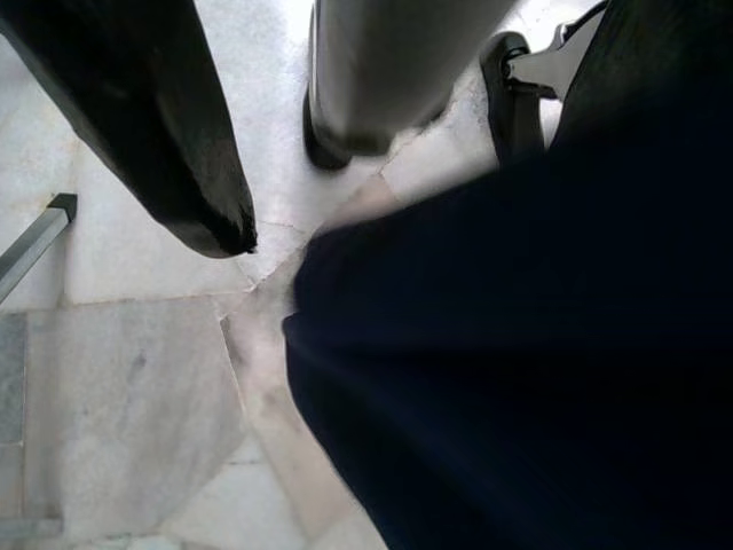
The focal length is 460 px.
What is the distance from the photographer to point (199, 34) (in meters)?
0.068

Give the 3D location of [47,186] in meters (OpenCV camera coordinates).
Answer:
(-0.397, -0.122, 0.559)

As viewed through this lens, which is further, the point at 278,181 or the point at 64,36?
the point at 278,181

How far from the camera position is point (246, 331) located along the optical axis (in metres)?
0.607

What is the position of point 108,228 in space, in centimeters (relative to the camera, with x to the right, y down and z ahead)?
(-32.9, -7.2, 57.4)

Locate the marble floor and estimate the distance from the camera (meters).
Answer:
(127, 379), 0.594 meters

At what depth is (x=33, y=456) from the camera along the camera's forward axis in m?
0.586

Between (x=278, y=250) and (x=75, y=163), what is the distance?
10.70 inches

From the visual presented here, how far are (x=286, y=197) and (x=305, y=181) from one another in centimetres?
3.2

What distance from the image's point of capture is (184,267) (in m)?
0.591

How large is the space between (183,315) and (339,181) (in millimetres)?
270

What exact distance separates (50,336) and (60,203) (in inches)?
6.69

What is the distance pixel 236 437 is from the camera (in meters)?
0.617

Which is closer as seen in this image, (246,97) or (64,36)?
(64,36)

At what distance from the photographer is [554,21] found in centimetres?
62.5

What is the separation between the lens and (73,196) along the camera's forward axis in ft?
1.842

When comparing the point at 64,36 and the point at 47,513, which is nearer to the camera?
the point at 64,36

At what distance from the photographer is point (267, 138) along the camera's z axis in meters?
0.588
